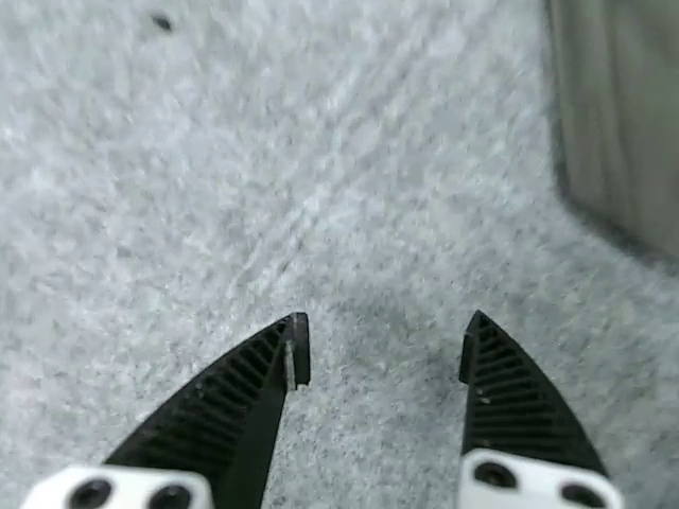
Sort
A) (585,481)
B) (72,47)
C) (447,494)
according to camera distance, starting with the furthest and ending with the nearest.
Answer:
(447,494), (72,47), (585,481)

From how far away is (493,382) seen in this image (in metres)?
0.10

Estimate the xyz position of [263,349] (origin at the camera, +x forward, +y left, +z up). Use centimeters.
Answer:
(11.6, 1.5, -2.4)

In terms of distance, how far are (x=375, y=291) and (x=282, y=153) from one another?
0.05 m

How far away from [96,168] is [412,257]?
0.331 ft

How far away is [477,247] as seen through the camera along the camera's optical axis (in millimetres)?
153

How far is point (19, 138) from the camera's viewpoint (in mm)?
146

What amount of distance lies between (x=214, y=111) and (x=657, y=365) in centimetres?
16.5

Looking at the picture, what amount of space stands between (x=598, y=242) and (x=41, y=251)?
17.5 cm

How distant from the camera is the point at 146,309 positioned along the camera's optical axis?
0.15 metres

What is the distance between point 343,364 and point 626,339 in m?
0.09

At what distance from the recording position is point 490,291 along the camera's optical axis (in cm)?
15.5

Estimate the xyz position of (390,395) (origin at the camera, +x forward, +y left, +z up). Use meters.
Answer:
(0.159, -0.021, -0.048)

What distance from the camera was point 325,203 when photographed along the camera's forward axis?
0.490 ft

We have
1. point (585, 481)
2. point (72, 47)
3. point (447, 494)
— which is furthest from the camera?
point (447, 494)

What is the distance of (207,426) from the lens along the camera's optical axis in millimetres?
89

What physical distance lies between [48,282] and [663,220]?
19.2 cm

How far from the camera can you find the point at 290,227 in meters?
0.15

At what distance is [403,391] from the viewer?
0.521 ft

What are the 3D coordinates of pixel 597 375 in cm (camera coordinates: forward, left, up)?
(16.0, -9.0, -4.2)

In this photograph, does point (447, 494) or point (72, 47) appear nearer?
point (72, 47)

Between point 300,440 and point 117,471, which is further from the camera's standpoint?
point 300,440

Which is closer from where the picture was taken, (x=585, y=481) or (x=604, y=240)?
(x=585, y=481)
